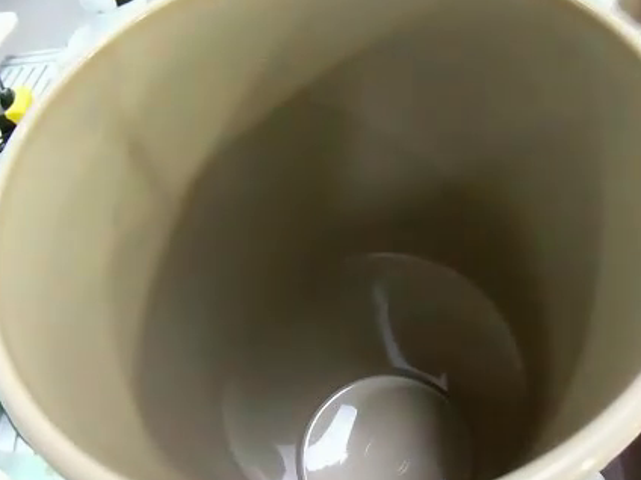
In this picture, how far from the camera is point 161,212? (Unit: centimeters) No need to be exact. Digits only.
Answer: 12
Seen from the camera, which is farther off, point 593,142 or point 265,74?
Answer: point 265,74
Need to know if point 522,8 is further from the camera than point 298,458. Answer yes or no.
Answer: no
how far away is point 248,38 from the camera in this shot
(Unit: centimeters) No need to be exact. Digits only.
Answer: 12
